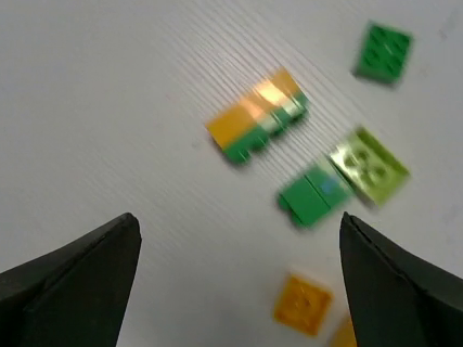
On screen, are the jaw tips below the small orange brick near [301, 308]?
no

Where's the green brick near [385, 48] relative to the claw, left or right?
right

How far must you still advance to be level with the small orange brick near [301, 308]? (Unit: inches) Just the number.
1

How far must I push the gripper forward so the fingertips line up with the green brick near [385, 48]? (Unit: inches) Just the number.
7

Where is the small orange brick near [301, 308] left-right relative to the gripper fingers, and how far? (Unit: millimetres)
right: 36

